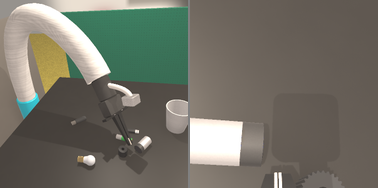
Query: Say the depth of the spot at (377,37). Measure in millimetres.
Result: 210
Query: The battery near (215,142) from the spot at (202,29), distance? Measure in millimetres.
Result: 100
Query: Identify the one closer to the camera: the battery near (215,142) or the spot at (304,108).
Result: battery near (215,142)
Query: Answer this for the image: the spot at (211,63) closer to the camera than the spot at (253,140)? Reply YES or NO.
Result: NO
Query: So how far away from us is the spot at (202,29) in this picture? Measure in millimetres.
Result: 183
